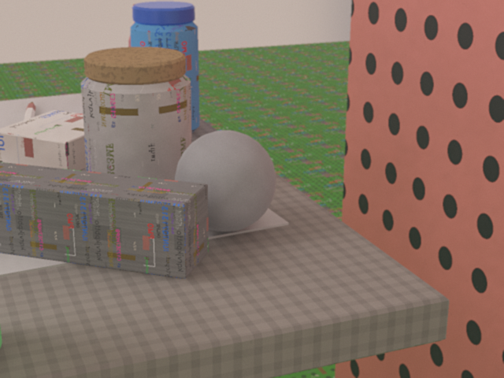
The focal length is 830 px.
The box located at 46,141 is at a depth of 66.0 cm.
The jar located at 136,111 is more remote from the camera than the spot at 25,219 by 8.0 cm.
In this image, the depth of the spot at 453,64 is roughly 81.6 cm.
